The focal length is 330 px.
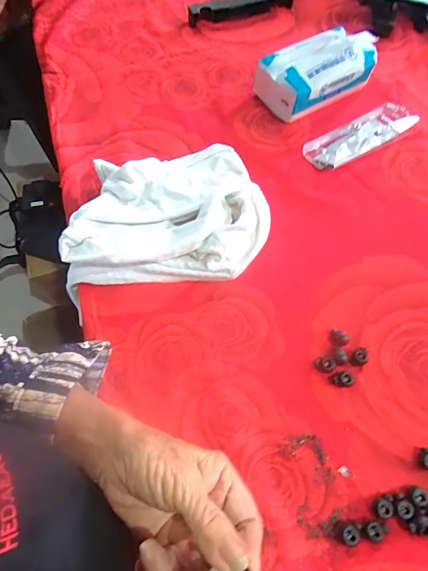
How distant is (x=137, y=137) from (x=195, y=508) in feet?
1.48

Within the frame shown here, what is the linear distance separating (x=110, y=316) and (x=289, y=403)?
205mm

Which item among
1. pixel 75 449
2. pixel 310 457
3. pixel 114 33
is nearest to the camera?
pixel 75 449

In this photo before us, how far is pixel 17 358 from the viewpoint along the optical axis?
29.5cm

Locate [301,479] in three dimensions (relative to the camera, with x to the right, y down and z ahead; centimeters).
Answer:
(7.7, 17.2, 29.2)

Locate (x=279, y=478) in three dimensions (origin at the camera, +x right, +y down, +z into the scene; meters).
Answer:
(0.058, 0.171, 0.291)

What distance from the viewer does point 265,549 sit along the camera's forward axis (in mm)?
261

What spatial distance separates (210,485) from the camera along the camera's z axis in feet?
0.72

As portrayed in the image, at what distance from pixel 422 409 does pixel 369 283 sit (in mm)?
135

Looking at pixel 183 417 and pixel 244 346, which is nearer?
pixel 183 417

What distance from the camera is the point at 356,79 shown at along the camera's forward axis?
47.4cm

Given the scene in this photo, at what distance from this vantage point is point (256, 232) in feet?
1.21

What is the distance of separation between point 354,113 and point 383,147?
0.235ft

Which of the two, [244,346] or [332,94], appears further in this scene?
[332,94]

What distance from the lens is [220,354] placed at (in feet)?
1.10

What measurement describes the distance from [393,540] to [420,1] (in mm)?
747

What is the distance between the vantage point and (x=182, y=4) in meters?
0.59

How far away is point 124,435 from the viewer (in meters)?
0.23

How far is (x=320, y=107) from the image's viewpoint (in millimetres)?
478

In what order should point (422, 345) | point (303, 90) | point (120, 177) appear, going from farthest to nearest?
point (303, 90), point (120, 177), point (422, 345)

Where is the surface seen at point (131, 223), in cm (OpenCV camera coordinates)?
(-9.4, -7.1, 37.5)

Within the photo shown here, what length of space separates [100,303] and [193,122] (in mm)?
298

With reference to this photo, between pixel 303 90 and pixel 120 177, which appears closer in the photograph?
pixel 120 177
